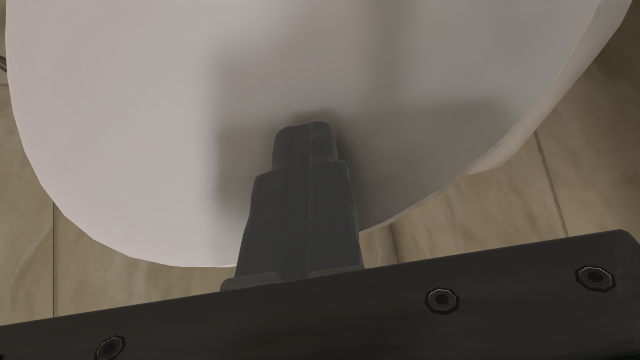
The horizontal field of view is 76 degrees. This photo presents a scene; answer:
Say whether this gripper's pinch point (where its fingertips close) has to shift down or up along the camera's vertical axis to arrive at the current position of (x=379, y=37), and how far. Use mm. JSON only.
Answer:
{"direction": "up", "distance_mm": 44}

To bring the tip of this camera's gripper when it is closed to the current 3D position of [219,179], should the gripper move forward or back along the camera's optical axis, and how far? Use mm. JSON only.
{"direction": "forward", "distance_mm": 22}

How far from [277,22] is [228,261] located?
10.5 cm

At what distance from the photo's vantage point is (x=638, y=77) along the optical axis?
1.545ft

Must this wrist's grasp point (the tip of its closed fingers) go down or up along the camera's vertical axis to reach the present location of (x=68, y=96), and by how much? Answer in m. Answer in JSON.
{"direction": "up", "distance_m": 0.033}

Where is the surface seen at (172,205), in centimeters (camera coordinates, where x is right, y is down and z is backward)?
(-6.4, 1.1, -18.0)

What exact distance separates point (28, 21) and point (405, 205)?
261mm

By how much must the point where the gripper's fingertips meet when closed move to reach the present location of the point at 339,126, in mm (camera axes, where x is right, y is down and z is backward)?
(12, -9, -6)

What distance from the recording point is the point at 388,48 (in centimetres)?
15.9

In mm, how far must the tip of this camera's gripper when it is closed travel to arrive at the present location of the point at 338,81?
32

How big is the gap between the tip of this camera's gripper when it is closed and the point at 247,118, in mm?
38

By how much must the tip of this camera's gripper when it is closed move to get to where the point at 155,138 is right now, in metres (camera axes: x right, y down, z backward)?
(-0.072, -0.007, -0.041)

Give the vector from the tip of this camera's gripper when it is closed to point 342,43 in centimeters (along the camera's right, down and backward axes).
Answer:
(1.4, -4.3, -1.5)

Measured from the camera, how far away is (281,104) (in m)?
0.171

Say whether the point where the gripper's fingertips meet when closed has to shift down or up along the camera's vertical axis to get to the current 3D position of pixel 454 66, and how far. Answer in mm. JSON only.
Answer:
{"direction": "up", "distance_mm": 28}

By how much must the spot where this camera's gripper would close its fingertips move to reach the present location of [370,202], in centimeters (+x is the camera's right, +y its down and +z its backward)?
(2.2, 2.0, 0.5)

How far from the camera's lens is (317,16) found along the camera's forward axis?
0.175 meters

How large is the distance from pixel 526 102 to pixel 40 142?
23.6cm

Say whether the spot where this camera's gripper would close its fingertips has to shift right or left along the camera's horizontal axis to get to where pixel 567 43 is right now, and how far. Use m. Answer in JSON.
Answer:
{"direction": "right", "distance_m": 0.086}

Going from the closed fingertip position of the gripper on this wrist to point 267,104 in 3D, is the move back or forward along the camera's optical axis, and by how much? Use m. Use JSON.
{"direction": "forward", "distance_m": 0.021}
